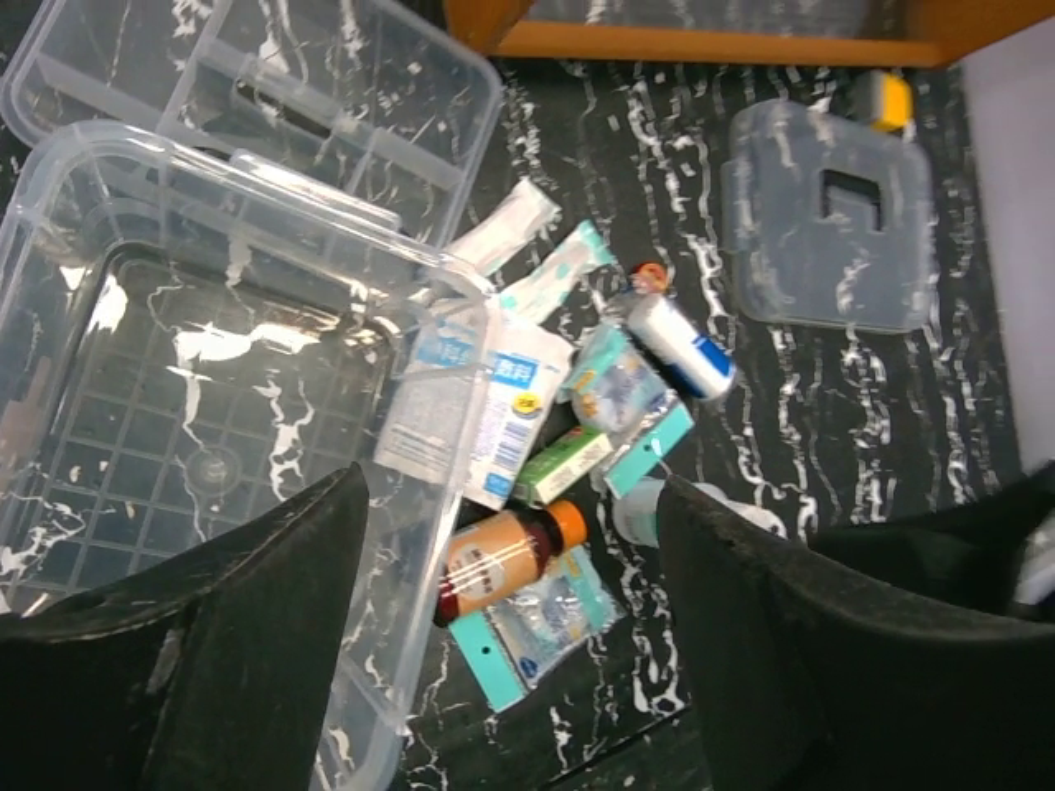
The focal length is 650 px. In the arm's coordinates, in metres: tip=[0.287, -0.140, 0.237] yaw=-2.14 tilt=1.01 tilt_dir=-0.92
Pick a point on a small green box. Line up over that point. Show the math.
Small green box: pixel (551, 470)
Going straight down, the gripper lands at: (311, 453)
Error right in the picture: about 0.128 m
Error up in the picture: about -0.011 m
Picture right, in the arm's axes = (cos(yaw), sin(yaw)) = (cos(-2.14), sin(-2.14)) = (-0.539, -0.842)
Picture up, in the arm's axes = (-sin(yaw), cos(yaw)) = (0.842, -0.539)
Move = error right * picture right + error up * picture up = 0.128 * (-0.539, -0.842) + (-0.011) * (0.842, -0.539) = (-0.078, -0.102) m
New position = tip + move = (0.287, -0.140) + (-0.078, -0.102) = (0.209, -0.242) m
Distance to move = sqrt((-0.078)^2 + (-0.102)^2) = 0.128 m
Lined up before moving (within 0.02 m)? 0.128 >= 0.02, so no
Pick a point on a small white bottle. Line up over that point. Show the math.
Small white bottle: pixel (632, 511)
Going straight down, the gripper lands at: (311, 453)
Error right in the picture: about 0.205 m
Error up in the picture: about -0.041 m
Picture right, in the arm's axes = (cos(yaw), sin(yaw)) = (cos(-2.14), sin(-2.14)) = (-0.539, -0.842)
Picture up, in the arm's axes = (-sin(yaw), cos(yaw)) = (0.842, -0.539)
Move = error right * picture right + error up * picture up = 0.205 * (-0.539, -0.842) + (-0.041) * (0.842, -0.539) = (-0.145, -0.151) m
New position = tip + move = (0.287, -0.140) + (-0.145, -0.151) = (0.142, -0.291) m
Distance to move = sqrt((-0.145)^2 + (-0.151)^2) = 0.209 m
Lined up before moving (within 0.02 m)? 0.209 >= 0.02, so no
